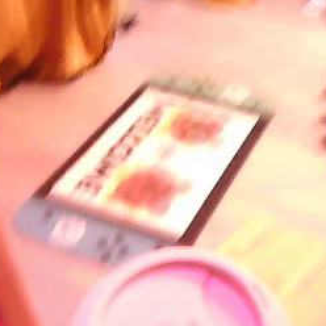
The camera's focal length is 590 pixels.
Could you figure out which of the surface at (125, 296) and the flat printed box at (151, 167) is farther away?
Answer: flat printed box at (151, 167)
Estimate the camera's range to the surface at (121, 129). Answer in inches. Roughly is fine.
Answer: 70
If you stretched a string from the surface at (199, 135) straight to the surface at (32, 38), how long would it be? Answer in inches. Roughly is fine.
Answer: 27
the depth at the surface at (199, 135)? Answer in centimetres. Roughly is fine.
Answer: 175
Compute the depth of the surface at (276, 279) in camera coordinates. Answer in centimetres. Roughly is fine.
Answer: 34
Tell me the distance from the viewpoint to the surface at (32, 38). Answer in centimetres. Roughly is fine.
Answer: 199
